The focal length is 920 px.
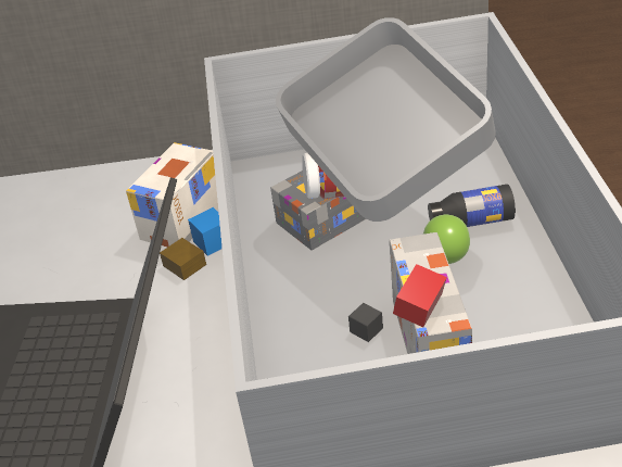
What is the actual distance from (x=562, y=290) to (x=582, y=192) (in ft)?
0.439

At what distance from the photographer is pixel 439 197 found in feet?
4.031

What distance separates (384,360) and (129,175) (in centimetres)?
67.5

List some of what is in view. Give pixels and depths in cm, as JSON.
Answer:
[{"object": "bottle", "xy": [477, 205], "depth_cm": 114.5}, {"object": "cube", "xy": [366, 322], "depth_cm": 102.5}, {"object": "block", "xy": [419, 295], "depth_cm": 90.5}]

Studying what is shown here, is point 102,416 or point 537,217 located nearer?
point 102,416

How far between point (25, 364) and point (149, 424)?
178mm

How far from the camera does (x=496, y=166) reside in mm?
1268

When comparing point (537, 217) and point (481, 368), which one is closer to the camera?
point (481, 368)

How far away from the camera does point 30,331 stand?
43.08 inches

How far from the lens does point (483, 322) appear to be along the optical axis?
1.044m

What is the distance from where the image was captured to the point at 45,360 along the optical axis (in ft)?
3.467

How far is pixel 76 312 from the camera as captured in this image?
1.114 m

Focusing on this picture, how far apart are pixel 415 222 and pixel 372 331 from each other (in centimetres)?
21.2

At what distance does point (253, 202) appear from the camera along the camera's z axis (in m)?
1.262

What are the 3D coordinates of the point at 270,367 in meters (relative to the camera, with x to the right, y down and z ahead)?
(-0.045, 0.150, 1.024)

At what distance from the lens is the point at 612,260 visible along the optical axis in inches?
36.91

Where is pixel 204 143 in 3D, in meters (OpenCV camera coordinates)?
(-0.199, -0.168, 1.719)
